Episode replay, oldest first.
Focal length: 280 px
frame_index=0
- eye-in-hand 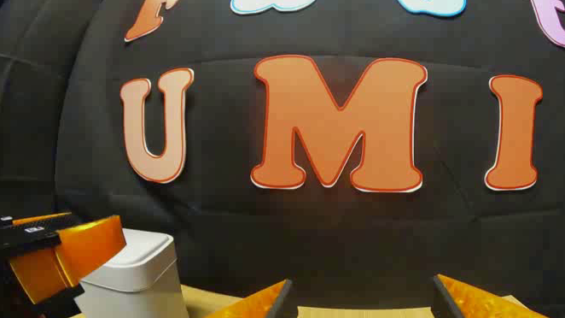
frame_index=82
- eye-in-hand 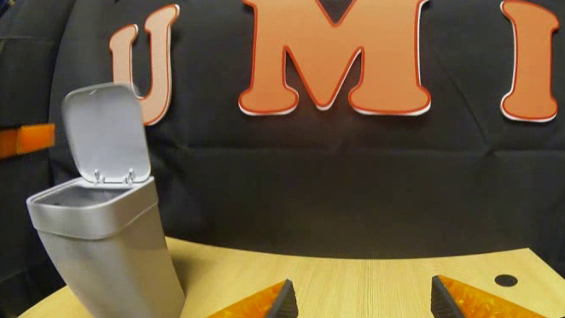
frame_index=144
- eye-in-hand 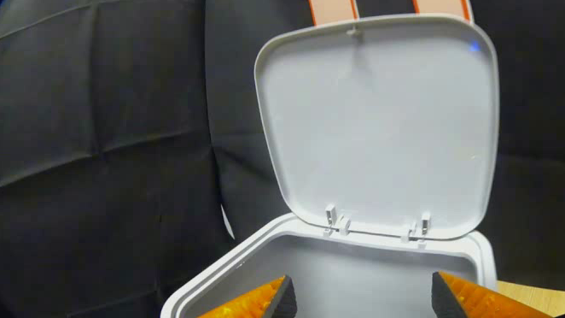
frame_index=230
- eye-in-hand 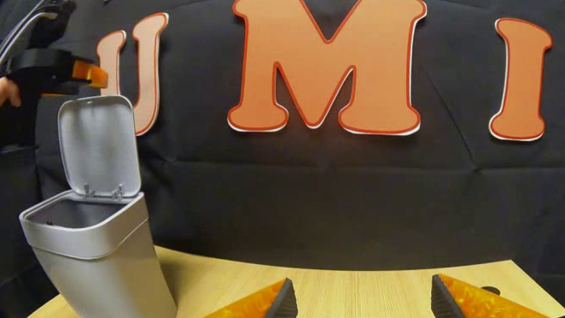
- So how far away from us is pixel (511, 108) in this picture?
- 386 millimetres
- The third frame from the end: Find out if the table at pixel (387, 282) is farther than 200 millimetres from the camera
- yes
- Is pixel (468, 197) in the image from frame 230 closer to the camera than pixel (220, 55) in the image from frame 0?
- yes
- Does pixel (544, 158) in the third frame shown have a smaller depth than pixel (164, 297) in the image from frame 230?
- yes
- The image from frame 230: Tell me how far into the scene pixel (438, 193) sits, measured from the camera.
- 468 millimetres
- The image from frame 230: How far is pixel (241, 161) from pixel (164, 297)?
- 341 millimetres
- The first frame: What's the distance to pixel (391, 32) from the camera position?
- 522 millimetres
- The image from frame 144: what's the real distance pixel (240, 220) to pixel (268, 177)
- 184 millimetres
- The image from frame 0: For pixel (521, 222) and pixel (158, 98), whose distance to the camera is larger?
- pixel (158, 98)
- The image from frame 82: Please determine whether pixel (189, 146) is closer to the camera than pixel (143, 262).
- no
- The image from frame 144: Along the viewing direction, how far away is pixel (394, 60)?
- 175 millimetres
